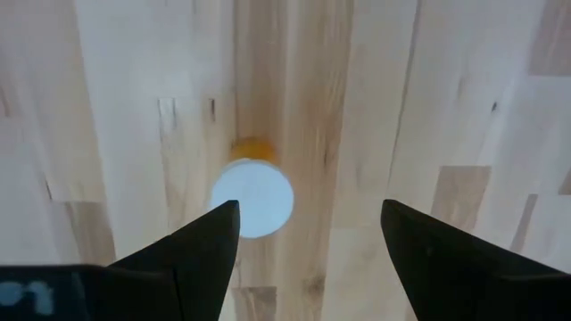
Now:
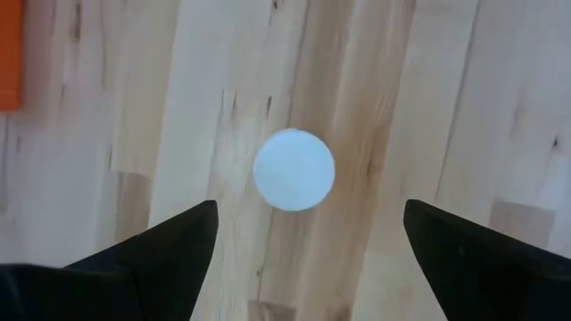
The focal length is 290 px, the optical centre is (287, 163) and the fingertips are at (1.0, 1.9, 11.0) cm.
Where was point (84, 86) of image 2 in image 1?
out of view
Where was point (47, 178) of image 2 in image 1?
out of view
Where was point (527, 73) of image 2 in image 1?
[472, 40]
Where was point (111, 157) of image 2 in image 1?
[48, 188]
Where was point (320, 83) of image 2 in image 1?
[264, 75]
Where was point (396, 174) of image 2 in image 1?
[351, 158]
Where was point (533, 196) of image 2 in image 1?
[473, 157]
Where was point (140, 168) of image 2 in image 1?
[88, 195]
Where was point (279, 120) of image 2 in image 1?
[227, 121]
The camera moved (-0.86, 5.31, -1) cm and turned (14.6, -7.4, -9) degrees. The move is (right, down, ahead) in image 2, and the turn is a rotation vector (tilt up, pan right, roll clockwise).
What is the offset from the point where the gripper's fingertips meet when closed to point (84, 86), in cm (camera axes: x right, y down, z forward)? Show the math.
Same point in image 1: out of view, so can't triangulate
Depth by eye ≈ 22.8 cm
Right of the camera ≈ -16.2 cm
Down from the camera ≈ -6.1 cm
Offset = (right, down, depth) - fingertips = (-16.2, -6.1, 22.8) - (1.0, 1.9, 11.0) = (-17.2, -8.0, 11.8) cm
Between the fingers? no
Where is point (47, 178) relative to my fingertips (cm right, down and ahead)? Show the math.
Same point in image 1: out of view, so can't triangulate
Depth by eye ≈ 23.4 cm
Right of the camera ≈ -19.7 cm
Down from the camera ≈ 1.3 cm
Offset = (right, down, depth) - fingertips = (-19.7, 1.3, 23.4) - (1.0, 1.9, 11.0) = (-20.7, -0.6, 12.4) cm
Between the fingers? no
